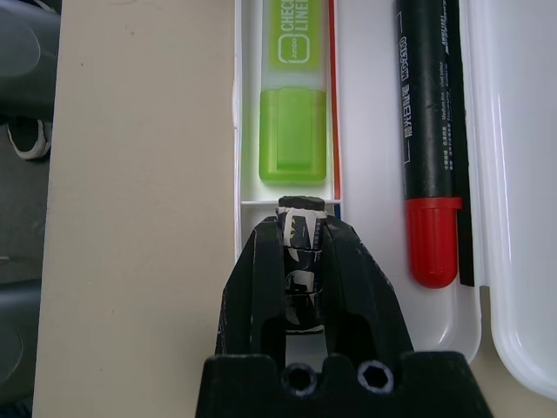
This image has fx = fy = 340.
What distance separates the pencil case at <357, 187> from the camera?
The camera is 13.4 centimetres from the pencil case at <357, 187>.

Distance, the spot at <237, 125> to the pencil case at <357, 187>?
Around 5.2 centimetres, point to point.

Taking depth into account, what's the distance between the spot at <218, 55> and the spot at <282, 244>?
roughly 8.8 centimetres

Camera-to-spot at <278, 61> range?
Approximately 13.0 centimetres.

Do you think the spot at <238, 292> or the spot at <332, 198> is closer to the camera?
Looks like the spot at <238, 292>.

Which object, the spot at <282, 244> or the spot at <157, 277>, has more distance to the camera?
The spot at <157, 277> is further away.

